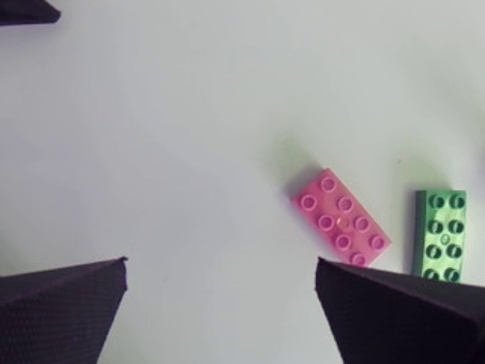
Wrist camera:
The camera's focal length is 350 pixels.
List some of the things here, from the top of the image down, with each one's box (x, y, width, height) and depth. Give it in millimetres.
1. pink toy brick: [293, 169, 98, 97], 200 mm
2. green toy brick: [412, 190, 55, 92], 186 mm

